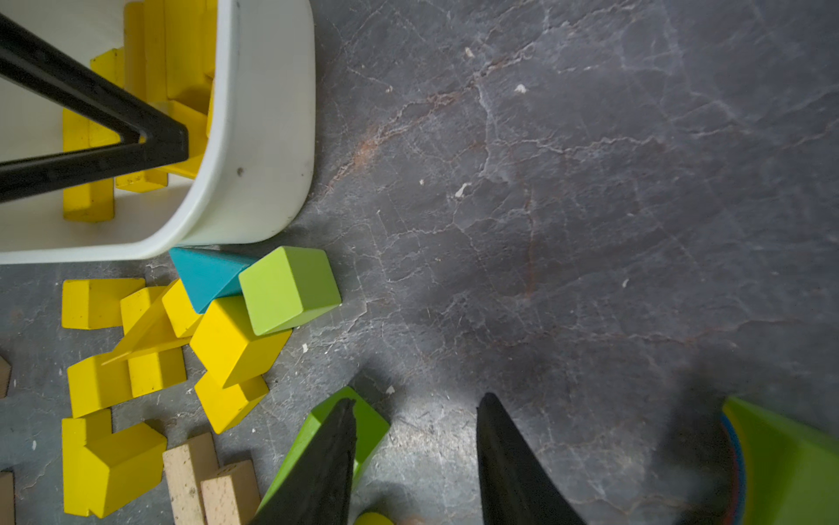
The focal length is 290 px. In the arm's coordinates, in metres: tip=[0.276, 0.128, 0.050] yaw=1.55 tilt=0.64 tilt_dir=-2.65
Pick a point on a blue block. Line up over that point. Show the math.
Blue block: pixel (208, 268)
Where the gripper would land: (445, 381)
Gap right in the picture ≈ -0.114 m
Gap up in the picture ≈ 0.047 m
Picture right, in the arm's axes = (cos(yaw), sin(yaw)) = (cos(1.55), sin(1.55)) = (0.021, 1.000)
Picture up, in the arm's axes = (-sin(yaw), cos(yaw)) = (-1.000, 0.021)
Move = gap right × picture right + gap up × picture up = -0.114 × (0.021, 1.000) + 0.047 × (-1.000, 0.021) = (-0.049, -0.113) m
New position = tip + move = (0.276, 0.128) + (-0.049, -0.113) = (0.227, 0.015) m
Length of the move = √((-0.049)² + (-0.113)²) = 0.123 m
Lined up to begin with (within 0.02 m)? 0.123 ≥ 0.02, so no
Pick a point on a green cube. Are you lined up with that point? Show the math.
Green cube: pixel (289, 288)
Where the gripper would land: (445, 381)
Gap right in the picture ≈ -0.062 m
Gap up in the picture ≈ 0.039 m
Picture right, in the arm's axes = (cos(yaw), sin(yaw)) = (cos(1.55), sin(1.55)) = (0.021, 1.000)
Picture up, in the arm's axes = (-sin(yaw), cos(yaw)) = (-1.000, 0.021)
Move = gap right × picture right + gap up × picture up = -0.062 × (0.021, 1.000) + 0.039 × (-1.000, 0.021) = (-0.040, -0.061) m
New position = tip + move = (0.276, 0.128) + (-0.040, -0.061) = (0.236, 0.067) m
Length of the move = √((-0.040)² + (-0.061)²) = 0.073 m
Lined up (within 0.02 m)? 0.073 ≥ 0.02, so no
